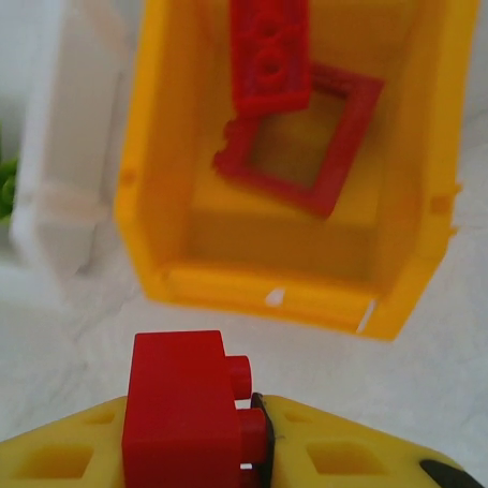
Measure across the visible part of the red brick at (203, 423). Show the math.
Physical size ≈ 2.4 cm
Opposite edges: (124, 423), (264, 423)
Apparent size = 264 - 124 = 140 px
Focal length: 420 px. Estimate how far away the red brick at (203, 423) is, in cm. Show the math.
Depth = focal length · physical size / apparent size = 420 · 2.4 / 140 = 7.2 cm
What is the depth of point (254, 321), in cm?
23.3
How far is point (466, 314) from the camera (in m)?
0.208
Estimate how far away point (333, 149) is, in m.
0.191
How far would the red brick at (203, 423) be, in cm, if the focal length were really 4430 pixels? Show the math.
Depth = focal length · physical size / apparent size = 4430 · 2.4 / 140 = 75.9 cm
